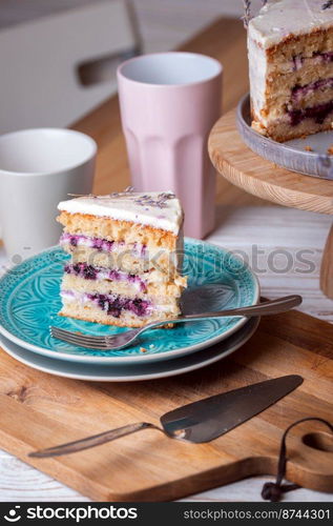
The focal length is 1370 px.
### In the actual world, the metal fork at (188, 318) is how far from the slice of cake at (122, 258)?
about 8.1cm

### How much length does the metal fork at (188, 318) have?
about 18.4cm

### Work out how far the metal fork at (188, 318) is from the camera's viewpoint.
about 101.2cm

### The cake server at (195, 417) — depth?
about 96.2cm

